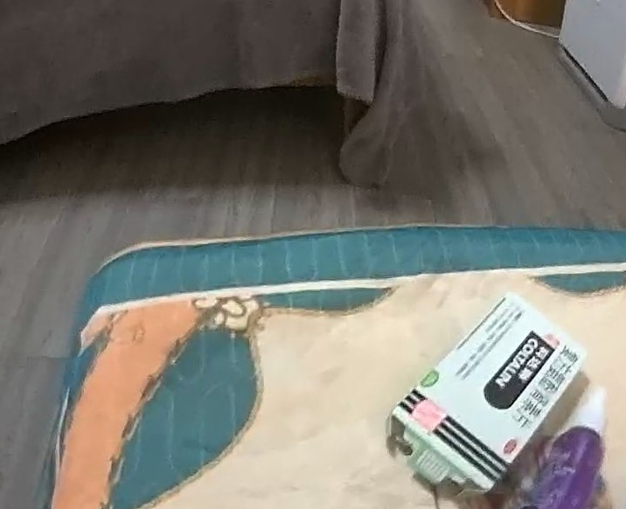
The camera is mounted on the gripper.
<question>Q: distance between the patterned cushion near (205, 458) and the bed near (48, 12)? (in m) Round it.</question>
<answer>0.74 metres</answer>
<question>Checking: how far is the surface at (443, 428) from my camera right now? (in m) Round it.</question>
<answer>0.28 metres, roughly.</answer>
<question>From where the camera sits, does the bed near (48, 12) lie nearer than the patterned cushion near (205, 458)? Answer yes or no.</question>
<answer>no</answer>
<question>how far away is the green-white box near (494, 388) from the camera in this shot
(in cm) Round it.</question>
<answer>Maybe 29 centimetres.</answer>
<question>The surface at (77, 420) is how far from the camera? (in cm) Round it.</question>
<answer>About 30 centimetres.</answer>
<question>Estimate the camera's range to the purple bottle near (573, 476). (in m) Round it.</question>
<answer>Roughly 0.25 metres from the viewpoint.</answer>
